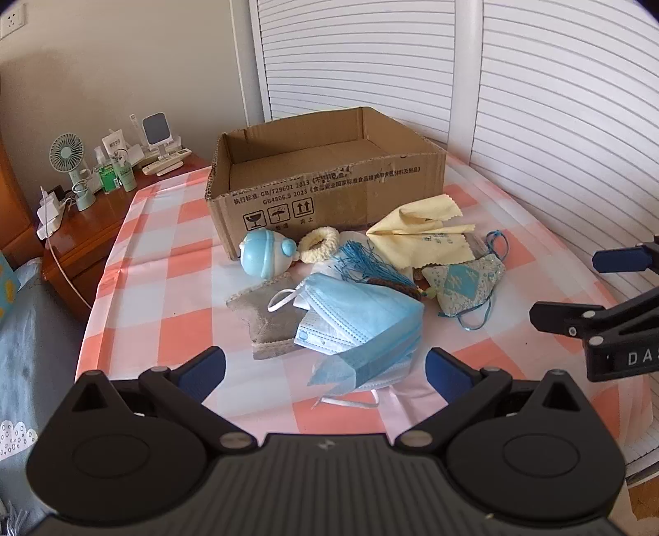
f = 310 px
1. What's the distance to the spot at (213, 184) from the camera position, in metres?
0.288
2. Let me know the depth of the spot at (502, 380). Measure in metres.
0.081
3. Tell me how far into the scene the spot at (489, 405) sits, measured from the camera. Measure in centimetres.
7.0
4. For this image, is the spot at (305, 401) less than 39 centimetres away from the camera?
Yes
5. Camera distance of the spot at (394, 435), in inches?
6.8
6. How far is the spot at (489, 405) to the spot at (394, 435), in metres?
0.123
